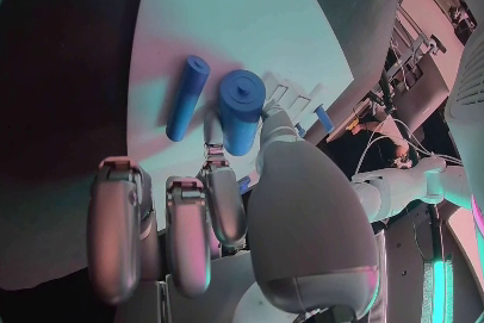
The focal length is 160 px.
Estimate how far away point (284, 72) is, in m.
0.146
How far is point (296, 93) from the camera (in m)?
0.154
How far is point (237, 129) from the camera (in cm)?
11.8
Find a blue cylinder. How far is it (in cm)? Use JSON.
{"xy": [194, 74], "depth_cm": 7.8}
